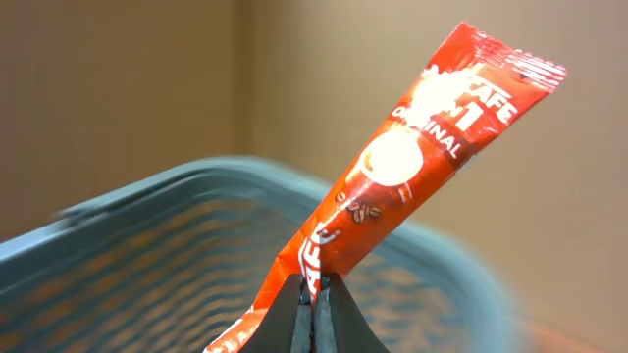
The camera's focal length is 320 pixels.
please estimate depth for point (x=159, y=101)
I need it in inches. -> Roughly 16.8 inches.
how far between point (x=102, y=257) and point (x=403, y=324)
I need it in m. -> About 0.273 meters.
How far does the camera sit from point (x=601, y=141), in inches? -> Approximately 16.6 inches.
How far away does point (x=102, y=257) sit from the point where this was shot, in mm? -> About 255 millimeters from the camera.
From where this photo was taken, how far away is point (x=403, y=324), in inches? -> Point (x=403, y=324) sits about 12.0 inches away.
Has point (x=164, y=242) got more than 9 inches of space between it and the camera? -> Yes
